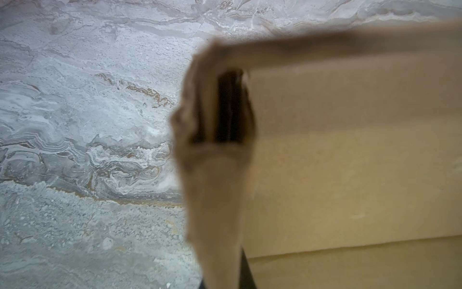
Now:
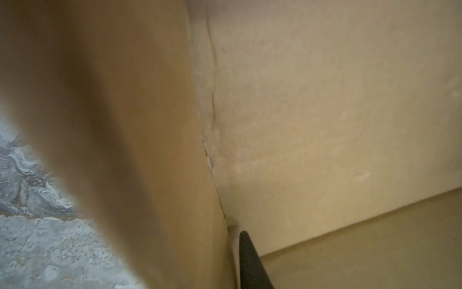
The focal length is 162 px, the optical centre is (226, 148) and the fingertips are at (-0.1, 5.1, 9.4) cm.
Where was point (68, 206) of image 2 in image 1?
[124, 193]
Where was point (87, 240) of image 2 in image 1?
[136, 221]
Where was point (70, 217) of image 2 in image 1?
[125, 202]
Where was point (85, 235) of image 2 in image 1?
[135, 217]
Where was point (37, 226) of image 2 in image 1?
[101, 206]
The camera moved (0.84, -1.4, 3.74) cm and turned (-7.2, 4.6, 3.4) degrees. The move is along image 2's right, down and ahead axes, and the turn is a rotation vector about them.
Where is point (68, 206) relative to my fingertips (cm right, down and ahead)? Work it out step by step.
In image 1: (124, 193)
Lens distortion: small
Corrected for the turn = (124, 193) rotated by (7.2, -4.6, -3.4) degrees = (111, 180)
Shift in x = 111 − 68 = 43 px
Pixels from centre = 111 − 226 = -115 px
Depth = (focal length × move right − pixels from centre × move ahead) ÷ shift = (162 × 0.84 − (-115) × 3.74) ÷ 43 = (136.08 − (-430.1)) ÷ 43 = 566.18 ÷ 43 = 13.2 cm
Right of the camera ≈ -12.9 cm
Down from the camera ≈ 4.3 cm
Offset = (right, down, depth) − fingertips = (-12.9, 4.3, 13.2) − (-0.1, 5.1, 9.4) = (-12.8, -0.8, 3.8) cm
Between the fingers? no
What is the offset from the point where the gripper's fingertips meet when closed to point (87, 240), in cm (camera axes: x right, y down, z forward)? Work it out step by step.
In image 1: (136, 221)
Lens distortion: small
Corrected for the turn = (136, 221) rotated by (7.2, -4.6, -3.4) degrees = (127, 206)
Shift in x = 127 − 87 = 40 px
Pixels from centre = 127 − 226 = -99 px
Depth = (focal length × move right − pixels from centre × move ahead) ÷ shift = (162 × 0.84 − (-99) × 3.74) ÷ 40 = (136.08 − (-370.26)) ÷ 40 = 506.34 ÷ 40 = 12.7 cm
Right of the camera ≈ -10.9 cm
Down from the camera ≈ 6.7 cm
Offset = (right, down, depth) − fingertips = (-10.9, 6.7, 12.7) − (-0.1, 5.1, 9.4) = (-10.8, 1.6, 3.3) cm
Between the fingers? no
